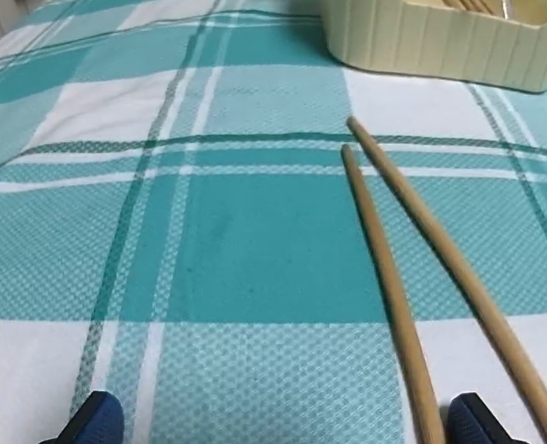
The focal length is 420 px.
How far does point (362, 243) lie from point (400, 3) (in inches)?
5.73

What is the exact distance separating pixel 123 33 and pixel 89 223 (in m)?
0.21

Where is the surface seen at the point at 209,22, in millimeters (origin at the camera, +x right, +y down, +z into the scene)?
(-49, -156, 298)

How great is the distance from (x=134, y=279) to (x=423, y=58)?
0.20 meters

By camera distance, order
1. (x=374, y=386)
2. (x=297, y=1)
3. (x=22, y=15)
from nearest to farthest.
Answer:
(x=374, y=386), (x=297, y=1), (x=22, y=15)

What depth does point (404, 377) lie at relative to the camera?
0.11 meters

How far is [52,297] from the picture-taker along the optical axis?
138mm

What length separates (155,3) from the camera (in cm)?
35.2

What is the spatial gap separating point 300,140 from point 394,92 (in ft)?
0.24

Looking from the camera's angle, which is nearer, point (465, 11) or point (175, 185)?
point (175, 185)

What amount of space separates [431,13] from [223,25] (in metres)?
0.15

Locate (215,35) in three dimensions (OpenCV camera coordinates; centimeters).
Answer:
(-4.1, -13.4, 27.8)

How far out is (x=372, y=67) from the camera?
235 mm

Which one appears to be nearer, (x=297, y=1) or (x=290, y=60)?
(x=290, y=60)

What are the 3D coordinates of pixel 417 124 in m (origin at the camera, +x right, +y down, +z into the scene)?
(0.071, -0.051, 0.201)

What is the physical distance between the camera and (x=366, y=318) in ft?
0.42

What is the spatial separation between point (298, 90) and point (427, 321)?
14.6cm

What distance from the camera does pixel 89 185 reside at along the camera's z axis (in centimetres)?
17.7

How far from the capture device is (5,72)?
0.28 meters

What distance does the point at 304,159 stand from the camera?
182 millimetres

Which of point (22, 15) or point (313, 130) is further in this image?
point (22, 15)

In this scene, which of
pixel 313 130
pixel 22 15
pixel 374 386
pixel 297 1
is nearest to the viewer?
pixel 374 386

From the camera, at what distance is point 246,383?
0.378ft
